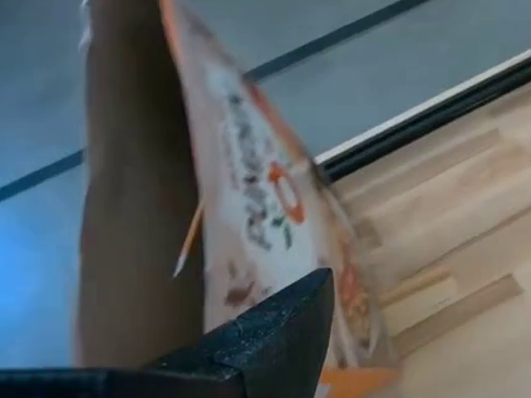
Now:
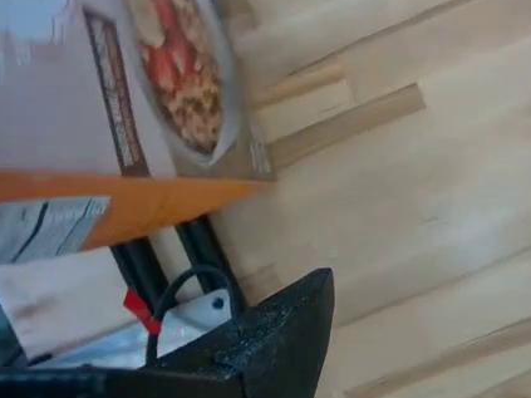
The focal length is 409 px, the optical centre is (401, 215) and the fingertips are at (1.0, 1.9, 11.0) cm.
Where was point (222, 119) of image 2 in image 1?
[371, 319]
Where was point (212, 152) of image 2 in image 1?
[369, 346]
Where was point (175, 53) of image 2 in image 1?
[344, 274]
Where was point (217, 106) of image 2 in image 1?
[368, 309]
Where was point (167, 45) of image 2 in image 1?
[346, 270]
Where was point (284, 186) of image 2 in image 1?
[408, 375]
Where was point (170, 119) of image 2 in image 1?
[349, 324]
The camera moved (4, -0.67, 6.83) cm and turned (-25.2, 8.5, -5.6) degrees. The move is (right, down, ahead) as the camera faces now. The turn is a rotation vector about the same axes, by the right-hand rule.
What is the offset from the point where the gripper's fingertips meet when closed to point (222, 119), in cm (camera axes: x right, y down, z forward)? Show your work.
In image 1: (371, 319)
Lens distortion: small
With the camera's turn undone = (371, 319) rotated by (25.2, -8.5, 5.6) degrees = (307, 130)
Shift in x = 307 − 222 = 85 px
Pixels from centre = 307 − 401 = -94 px
Depth = (focal length × move right − pixels from centre × move ahead) / shift = (409 × 4 − (-94) × 6.83) / 85 = (1636 − (-642.02)) / 85 = 2278.02 / 85 = 26.8 cm
Right of the camera = (x − centre x) × depth / focal length = (222 − 401) × 26.8 / 409 = -11.7 cm
Down from the camera = (y − centre y) × depth / focal length = (119 − 215) × 26.8 / 409 = -6.3 cm
From the fingertips = (right, down, depth) − fingertips = (-11.7, -6.3, 26.8) − (1.0, 1.9, 11.0) = (-12.7, -8.2, 15.8) cm
Between the fingers? no
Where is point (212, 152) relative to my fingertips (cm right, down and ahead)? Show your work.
In image 1: (369, 346)
Lens distortion: small
With the camera's turn undone = (369, 346) rotated by (25.2, -8.5, 5.6) degrees = (305, 156)
Shift in x = 305 − 212 = 93 px
Pixels from centre = 305 − 401 = -96 px
Depth = (focal length × move right − pixels from centre × move ahead) / shift = (409 × 4 − (-96) × 6.83) / 93 = (1636 − (-655.68)) / 93 = 2291.68 / 93 = 24.6 cm
Right of the camera = (x − centre x) × depth / focal length = (212 − 401) × 24.6 / 409 = -11.4 cm
Down from the camera = (y − centre y) × depth / focal length = (152 − 215) × 24.6 / 409 = -3.8 cm
From the fingertips = (right, down, depth) − fingertips = (-11.4, -3.8, 24.6) − (1.0, 1.9, 11.0) = (-12.4, -5.7, 13.6) cm
Between the fingers? no
